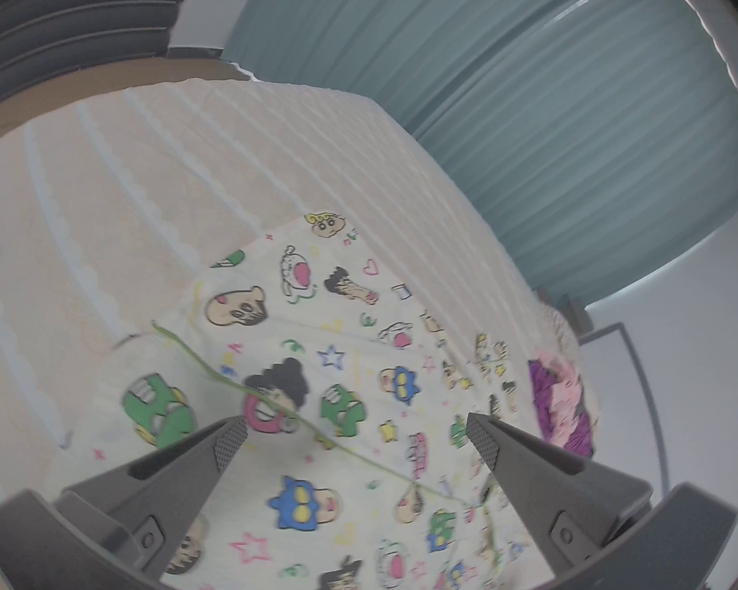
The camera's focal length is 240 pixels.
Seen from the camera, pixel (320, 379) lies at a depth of 0.188 meters.
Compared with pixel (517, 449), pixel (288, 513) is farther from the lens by 0.067 meters.
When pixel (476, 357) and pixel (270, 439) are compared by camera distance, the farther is pixel (476, 357).
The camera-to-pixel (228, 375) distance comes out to 0.144 meters.
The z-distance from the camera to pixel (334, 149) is 0.424 meters.
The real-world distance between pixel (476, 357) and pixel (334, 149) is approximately 0.479 meters.
